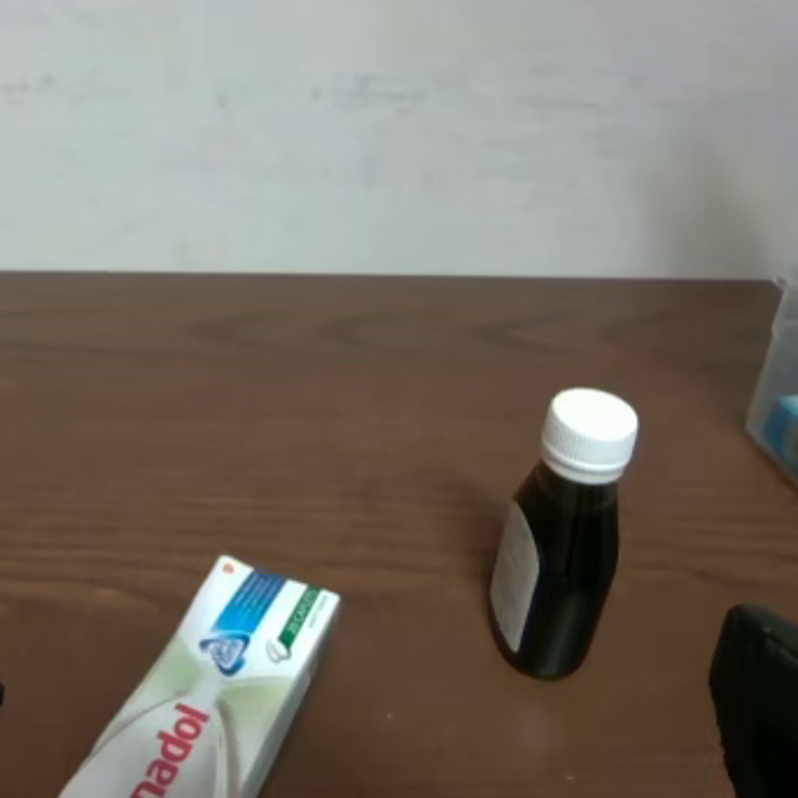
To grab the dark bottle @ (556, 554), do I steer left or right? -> right
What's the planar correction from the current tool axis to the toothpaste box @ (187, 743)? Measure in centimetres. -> left by 4.6 centimetres, down by 13.0 centimetres
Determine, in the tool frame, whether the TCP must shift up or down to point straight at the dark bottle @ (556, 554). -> down
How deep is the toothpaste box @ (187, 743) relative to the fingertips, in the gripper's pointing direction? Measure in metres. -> about 0.088 metres
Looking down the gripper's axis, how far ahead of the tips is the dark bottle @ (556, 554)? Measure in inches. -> about 5.6 inches
